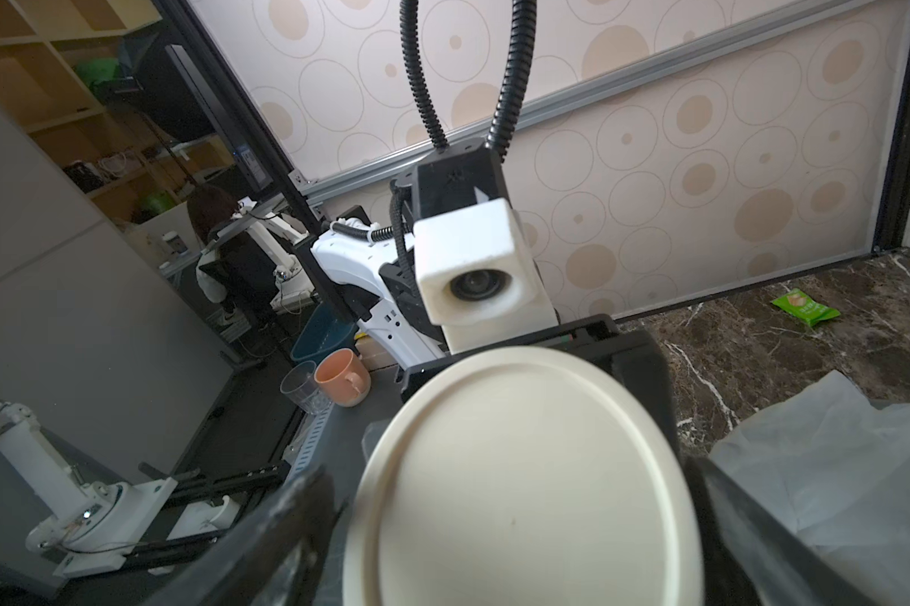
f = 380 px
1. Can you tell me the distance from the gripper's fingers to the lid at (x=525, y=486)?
15 mm
